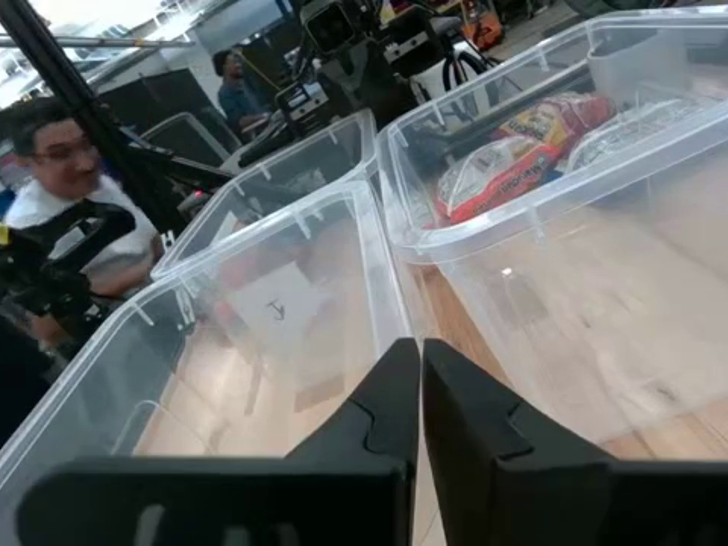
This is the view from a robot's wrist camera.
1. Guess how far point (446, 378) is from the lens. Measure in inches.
3.2 in from the camera.
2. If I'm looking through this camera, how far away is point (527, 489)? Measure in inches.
Depth: 1.9 in.
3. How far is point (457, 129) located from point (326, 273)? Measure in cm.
About 16.7 cm, straight-line.
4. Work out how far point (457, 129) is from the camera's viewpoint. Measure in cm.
Somewhere near 39.5 cm.
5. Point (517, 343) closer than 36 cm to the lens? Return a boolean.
true
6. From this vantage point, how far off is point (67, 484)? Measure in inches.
Around 1.3 in.
